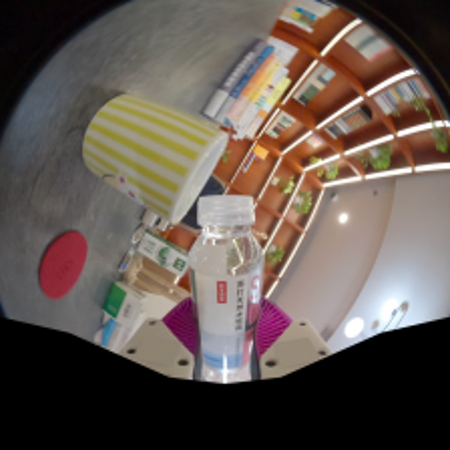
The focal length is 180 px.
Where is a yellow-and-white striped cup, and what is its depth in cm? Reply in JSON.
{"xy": [155, 153], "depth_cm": 8.6}
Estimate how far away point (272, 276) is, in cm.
242.5
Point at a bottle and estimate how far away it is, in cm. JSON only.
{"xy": [228, 282], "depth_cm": 9.3}
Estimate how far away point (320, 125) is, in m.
1.35
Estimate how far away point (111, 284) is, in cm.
30.1
